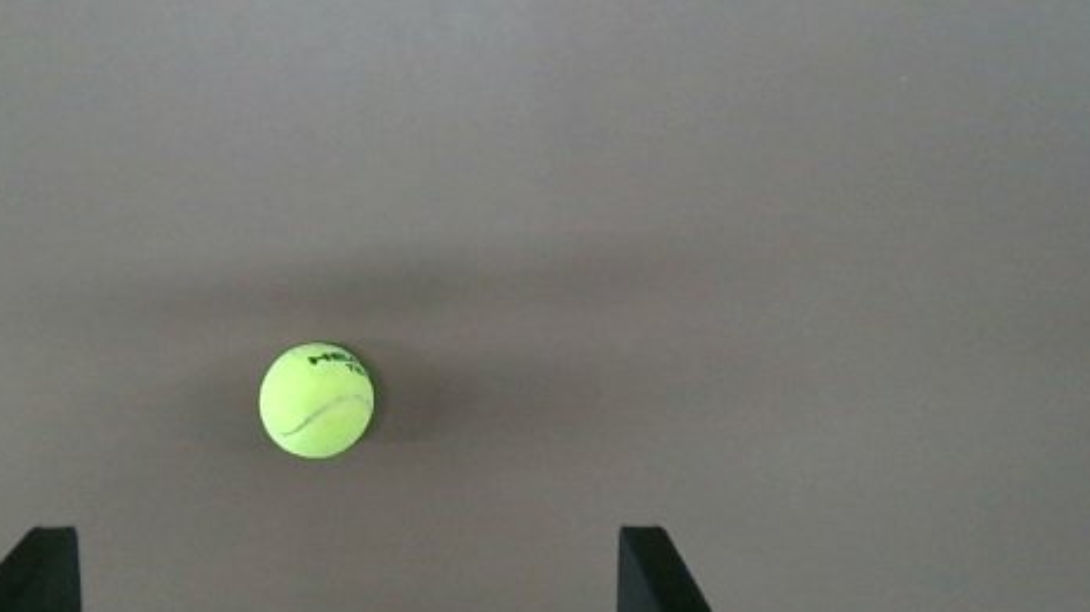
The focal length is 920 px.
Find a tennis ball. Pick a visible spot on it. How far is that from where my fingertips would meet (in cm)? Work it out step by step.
Where the fingertips would meet: at (351, 543), depth: about 16.4 cm
Tennis ball: at (315, 393), depth: about 53.3 cm
Forward = object depth - fingertip depth = 53.3 - 16.4 = 36.9 cm
Right of the fingertips: about -4.4 cm
Down from the fingertips: about 5.2 cm
Distance = sqrt(forward^2 + right^2 + down^2) = sqrt(36.9^2 + (-4.4)^2 + 5.2^2) = 37.5 cm
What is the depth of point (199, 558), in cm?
59.0
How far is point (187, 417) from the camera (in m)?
0.576
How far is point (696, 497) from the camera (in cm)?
58.7
